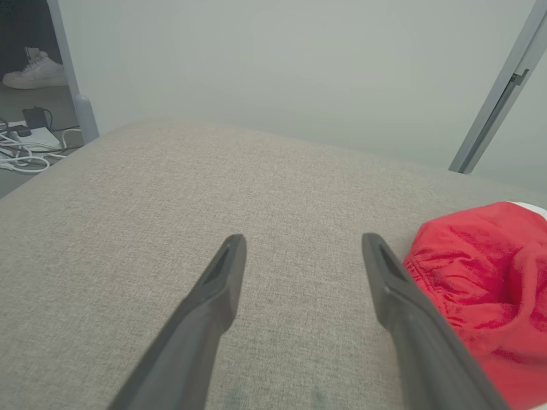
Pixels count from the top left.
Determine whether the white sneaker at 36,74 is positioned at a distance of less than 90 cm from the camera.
nope
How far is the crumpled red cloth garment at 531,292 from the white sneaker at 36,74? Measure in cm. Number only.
193.5
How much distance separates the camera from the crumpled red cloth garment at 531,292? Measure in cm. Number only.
17.6
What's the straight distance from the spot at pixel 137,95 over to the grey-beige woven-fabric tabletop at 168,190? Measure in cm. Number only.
57.6
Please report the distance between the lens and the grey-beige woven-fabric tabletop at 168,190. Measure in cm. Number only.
30.3
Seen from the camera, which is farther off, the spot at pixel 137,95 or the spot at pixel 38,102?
spot at pixel 38,102
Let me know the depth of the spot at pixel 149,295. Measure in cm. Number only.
20.6
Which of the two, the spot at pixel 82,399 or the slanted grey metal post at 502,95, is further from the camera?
slanted grey metal post at 502,95
